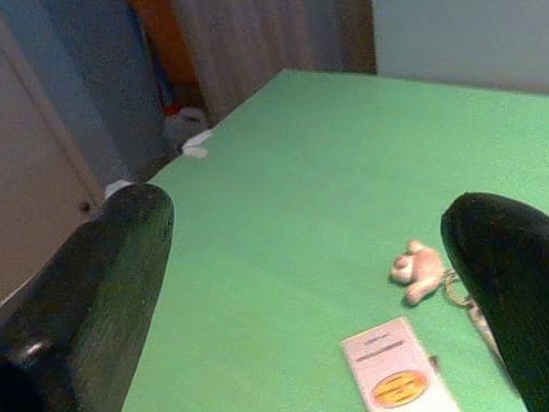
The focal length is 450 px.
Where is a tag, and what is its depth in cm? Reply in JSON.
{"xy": [409, 402], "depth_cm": 30.1}
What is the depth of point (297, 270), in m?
0.411
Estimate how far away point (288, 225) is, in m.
0.456
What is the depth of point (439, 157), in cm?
48.8
